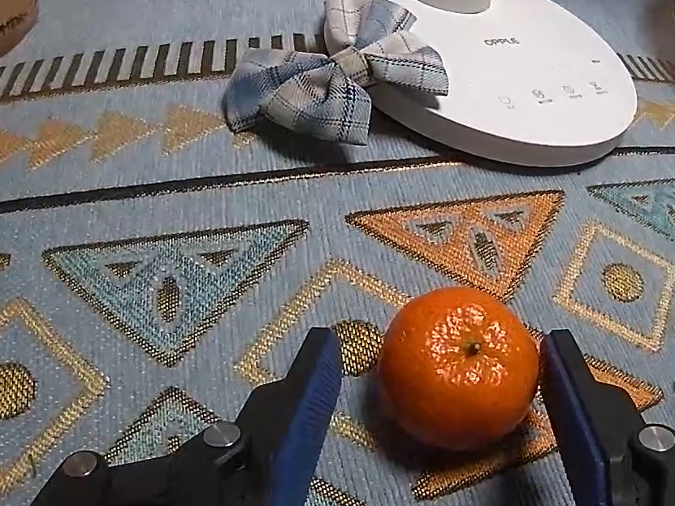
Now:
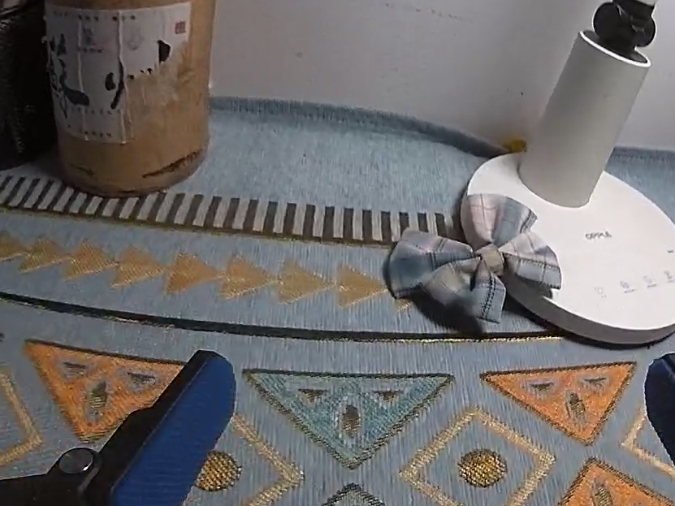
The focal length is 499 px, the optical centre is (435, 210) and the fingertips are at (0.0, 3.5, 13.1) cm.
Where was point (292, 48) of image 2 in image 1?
out of view
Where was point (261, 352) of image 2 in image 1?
[66, 225]
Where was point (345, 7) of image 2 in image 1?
out of view
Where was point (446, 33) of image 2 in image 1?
out of view
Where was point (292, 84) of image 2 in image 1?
out of view
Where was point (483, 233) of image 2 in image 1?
[343, 38]
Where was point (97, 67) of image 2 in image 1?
out of view
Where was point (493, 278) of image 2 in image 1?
[352, 86]
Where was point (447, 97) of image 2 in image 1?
out of view
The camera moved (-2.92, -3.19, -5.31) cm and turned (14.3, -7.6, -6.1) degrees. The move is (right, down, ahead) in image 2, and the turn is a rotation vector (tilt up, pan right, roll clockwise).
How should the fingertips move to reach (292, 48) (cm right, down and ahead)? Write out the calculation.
Match in image 1: out of view, so can't triangulate
Depth by eye ≈ 29.7 cm
Right of the camera ≈ -9.1 cm
Down from the camera ≈ -10.4 cm
From the fingertips = (right, down, depth) - fingertips = (-9.1, -10.4, 29.7) - (0.0, 3.5, 13.1) = (-9.1, -13.9, 16.6) cm
Would the fingertips close on that exact spot? no
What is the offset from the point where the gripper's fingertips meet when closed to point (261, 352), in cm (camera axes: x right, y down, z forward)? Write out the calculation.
Match in image 1: (66, 225)
Lens distortion: too large to triangulate
Depth by eye ≈ 18.8 cm
Right of the camera ≈ -7.0 cm
Down from the camera ≈ 5.7 cm
From the fingertips = (right, down, depth) - fingertips = (-7.0, 5.7, 18.8) - (0.0, 3.5, 13.1) = (-7.0, 2.2, 5.7) cm
Would the fingertips close on that exact spot? no
